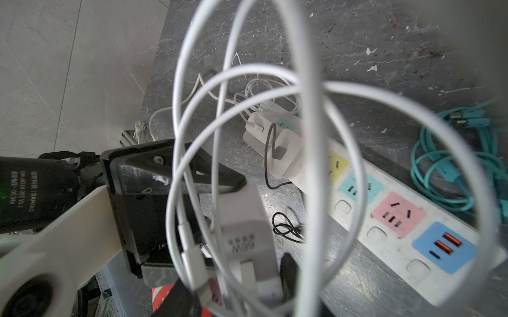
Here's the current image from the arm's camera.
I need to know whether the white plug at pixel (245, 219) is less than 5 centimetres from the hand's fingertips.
Yes.
